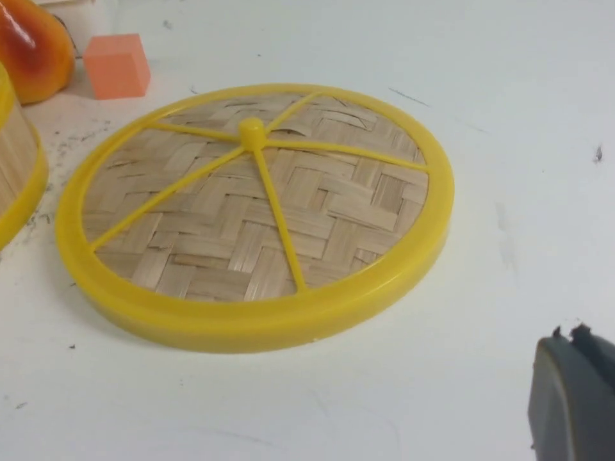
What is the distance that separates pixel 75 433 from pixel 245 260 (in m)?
0.104

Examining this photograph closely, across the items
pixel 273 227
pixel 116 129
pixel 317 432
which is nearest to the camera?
pixel 317 432

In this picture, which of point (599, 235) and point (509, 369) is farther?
point (599, 235)

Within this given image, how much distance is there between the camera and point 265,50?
49.9 centimetres

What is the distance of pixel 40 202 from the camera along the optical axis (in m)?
0.370

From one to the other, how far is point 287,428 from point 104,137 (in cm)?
26.5

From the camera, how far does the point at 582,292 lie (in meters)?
0.278

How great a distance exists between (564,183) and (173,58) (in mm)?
332

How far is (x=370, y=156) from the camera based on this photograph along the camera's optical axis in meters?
0.332

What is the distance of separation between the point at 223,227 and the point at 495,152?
18.2cm

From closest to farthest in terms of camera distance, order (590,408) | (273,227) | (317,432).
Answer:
(590,408), (317,432), (273,227)

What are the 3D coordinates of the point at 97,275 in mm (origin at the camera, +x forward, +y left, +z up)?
(291, 103, -22)

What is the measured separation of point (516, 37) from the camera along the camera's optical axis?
1.555ft

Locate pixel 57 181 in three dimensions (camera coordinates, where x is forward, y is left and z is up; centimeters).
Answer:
(38.4, 16.1, 3.2)

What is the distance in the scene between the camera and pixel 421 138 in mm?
350

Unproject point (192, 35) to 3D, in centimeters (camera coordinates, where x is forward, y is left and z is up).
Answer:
(53.0, 10.3, 17.5)

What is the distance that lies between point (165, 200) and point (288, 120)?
9.2 cm

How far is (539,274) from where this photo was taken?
288mm

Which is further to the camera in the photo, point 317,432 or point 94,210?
point 94,210

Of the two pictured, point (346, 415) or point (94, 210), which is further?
point (94, 210)

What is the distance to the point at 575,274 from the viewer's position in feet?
0.938

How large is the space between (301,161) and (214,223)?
6.2 centimetres

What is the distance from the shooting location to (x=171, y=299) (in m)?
0.274
